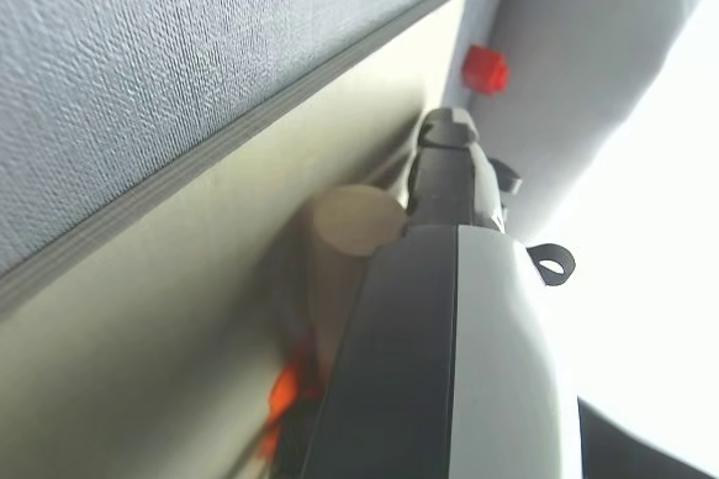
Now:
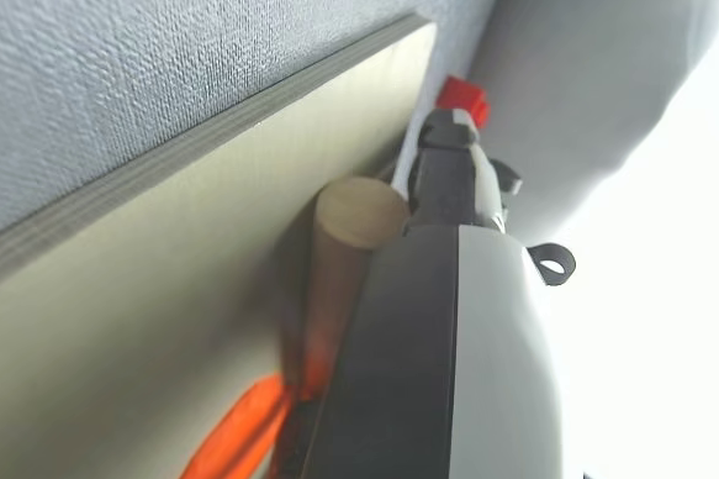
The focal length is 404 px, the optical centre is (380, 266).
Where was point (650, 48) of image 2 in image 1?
[647, 7]
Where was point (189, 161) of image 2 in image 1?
[315, 92]
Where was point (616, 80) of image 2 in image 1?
[618, 38]
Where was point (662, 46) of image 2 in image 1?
[658, 4]
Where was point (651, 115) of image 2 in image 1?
[654, 66]
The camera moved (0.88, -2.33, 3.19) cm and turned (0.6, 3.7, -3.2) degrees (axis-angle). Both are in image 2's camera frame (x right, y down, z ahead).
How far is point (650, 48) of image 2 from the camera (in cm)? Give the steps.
Match in image 1: (647, 7)
Lens distortion: small
Without the rotation = (647, 7) rotated by (-0.6, -3.7, 3.2) degrees = (623, 37)
Shift in x = 623 − 650 = -27 px
Pixels from centre = 623 − 380 = 243 px
Depth = (focal length × move right − pixels from centre × move ahead) / shift = (404 × 0.88 − 243 × 3.19) / (-27) = (355.52 − 775.17) / (-27) = -419.65 / (-27) = 15.5 cm
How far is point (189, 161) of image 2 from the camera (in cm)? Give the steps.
Match in image 1: (315, 92)
Lens distortion: small
Without the rotation = (315, 92) rotated by (-0.6, -3.7, 3.2) degrees = (298, 91)
Shift in x = 298 − 189 = 109 px
Pixels from centre = 298 − 380 = -82 px
Depth = (focal length × move right − pixels from centre × move ahead) / shift = (404 × 0.88 − (-82) × 3.19) / 109 = (355.52 − (-261.58)) / 109 = 617.1 / 109 = 5.7 cm
